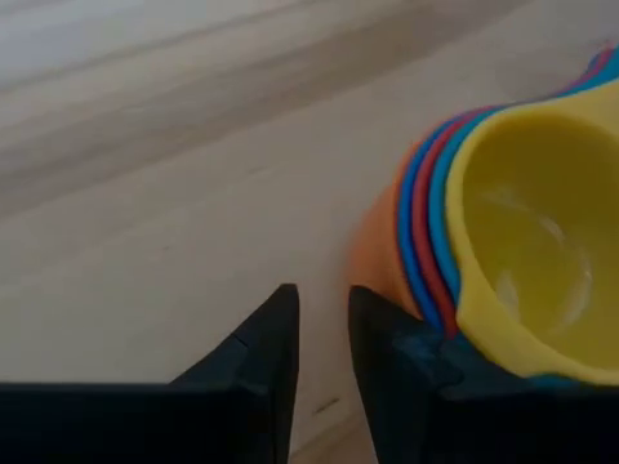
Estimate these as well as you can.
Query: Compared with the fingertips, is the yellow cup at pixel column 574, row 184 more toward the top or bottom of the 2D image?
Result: top
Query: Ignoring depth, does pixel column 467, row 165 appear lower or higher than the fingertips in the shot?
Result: higher
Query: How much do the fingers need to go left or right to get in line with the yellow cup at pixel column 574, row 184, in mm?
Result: 69 mm right
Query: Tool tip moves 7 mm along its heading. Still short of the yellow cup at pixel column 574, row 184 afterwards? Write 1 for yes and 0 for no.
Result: 1
